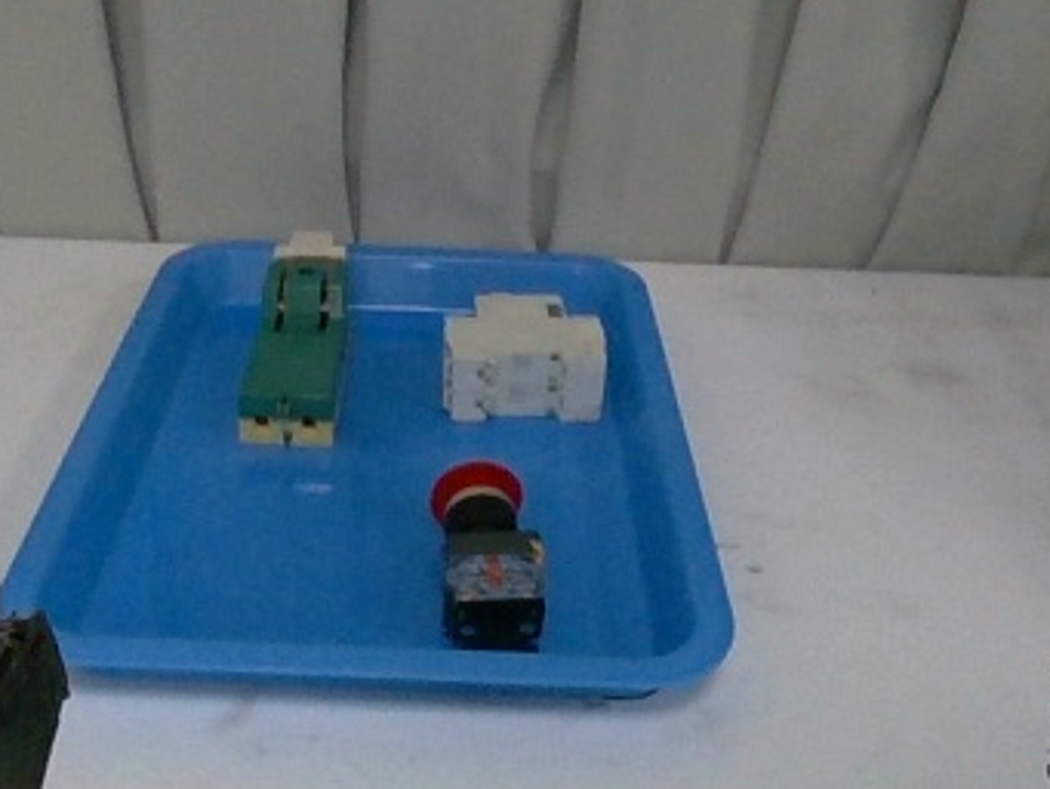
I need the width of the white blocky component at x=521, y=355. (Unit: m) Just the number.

0.077

